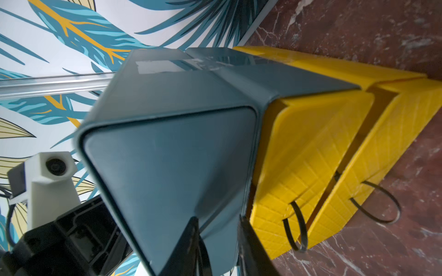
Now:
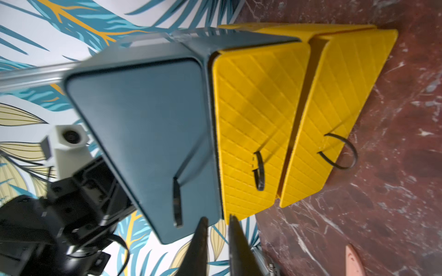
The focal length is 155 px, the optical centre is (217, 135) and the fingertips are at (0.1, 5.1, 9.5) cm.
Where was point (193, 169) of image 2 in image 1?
[220, 222]
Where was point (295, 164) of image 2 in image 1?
[326, 212]
